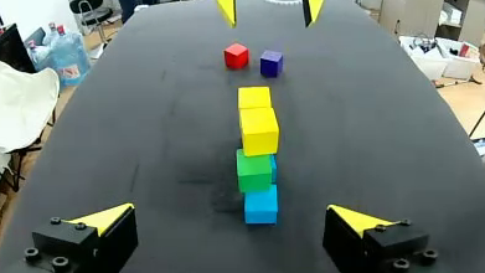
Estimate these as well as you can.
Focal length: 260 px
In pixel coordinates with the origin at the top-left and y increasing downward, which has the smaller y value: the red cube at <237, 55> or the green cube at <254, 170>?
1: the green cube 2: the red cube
2: the red cube
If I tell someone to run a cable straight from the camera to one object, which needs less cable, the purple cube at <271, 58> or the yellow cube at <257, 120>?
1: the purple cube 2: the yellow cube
2: the yellow cube
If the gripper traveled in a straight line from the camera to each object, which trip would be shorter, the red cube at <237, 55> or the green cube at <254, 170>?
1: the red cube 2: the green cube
2: the green cube
